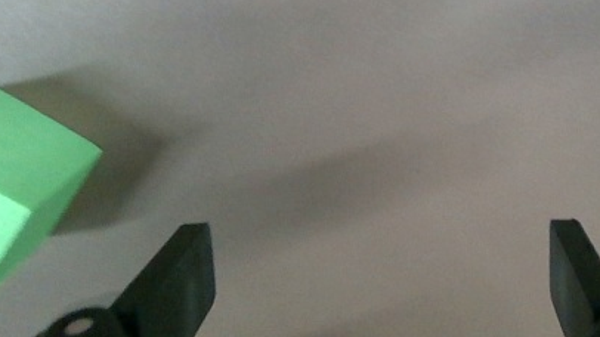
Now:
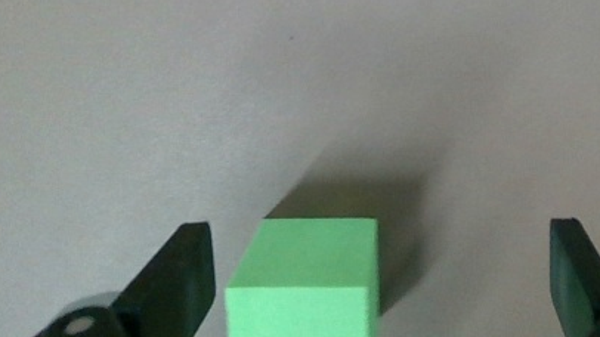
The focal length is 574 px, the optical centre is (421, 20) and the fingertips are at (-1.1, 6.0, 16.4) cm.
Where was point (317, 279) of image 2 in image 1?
out of view
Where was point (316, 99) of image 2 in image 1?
[114, 14]
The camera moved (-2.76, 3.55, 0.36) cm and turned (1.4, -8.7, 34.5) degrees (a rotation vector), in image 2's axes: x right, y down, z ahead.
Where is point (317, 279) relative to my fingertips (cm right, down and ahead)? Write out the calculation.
Same point in image 1: out of view, so can't triangulate
Estimated depth ≈ 24.2 cm
Right of the camera = (x - centre x) · depth / focal length = (317 - 421) · 24.2 / 574 = -4.4 cm
Down from the camera = (y - centre y) · depth / focal length = (279 - 20) · 24.2 / 574 = 10.9 cm
Offset = (right, down, depth) - fingertips = (-4.4, 10.9, 24.2) - (-1.1, 6.0, 16.4) = (-3.3, 4.9, 7.8) cm
Between the fingers? no
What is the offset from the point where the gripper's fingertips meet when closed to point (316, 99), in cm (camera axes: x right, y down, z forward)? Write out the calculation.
Same point in image 1: (114, 14)
Lens distortion: small
With the camera's turn undone = (114, 14) rotated by (-1.4, 8.7, -34.5) degrees = (263, 167)
Disparity in y = 167 - 99 = 68 px
Pixels from centre = 167 - 20 = 147 px
Depth = (focal length · move down - pixels from centre · move ahead) / disparity = (574 · 3.55 - 147 · 0.36) / 68 = (2037.7 - 52.92) / 68 = 1984.78 / 68 = 29.2 cm
Right of the camera = (x - centre x) · depth / focal length = (316 - 421) · 29.2 / 574 = -5.3 cm
Down from the camera = (y - centre y) · depth / focal length = (99 - 20) · 29.2 / 574 = 4.0 cm
Offset = (right, down, depth) - fingertips = (-5.3, 4.0, 29.2) - (-1.1, 6.0, 16.4) = (-4.2, -2.0, 12.8) cm
Between the fingers? no
